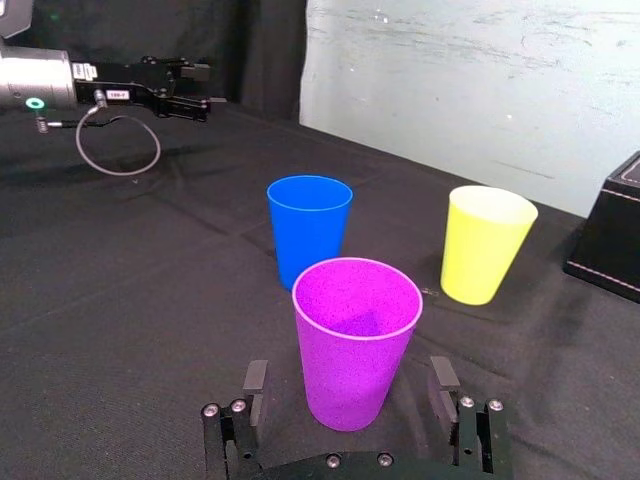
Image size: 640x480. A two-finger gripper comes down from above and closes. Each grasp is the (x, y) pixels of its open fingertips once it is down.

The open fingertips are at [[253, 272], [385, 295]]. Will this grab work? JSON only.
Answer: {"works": false, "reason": "slips"}

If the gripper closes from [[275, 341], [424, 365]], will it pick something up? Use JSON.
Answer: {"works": true}

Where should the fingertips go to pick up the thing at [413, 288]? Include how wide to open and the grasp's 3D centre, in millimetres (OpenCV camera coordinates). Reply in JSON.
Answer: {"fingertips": [[272, 325], [432, 349]], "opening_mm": 85, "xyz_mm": [15, 48, 209]}

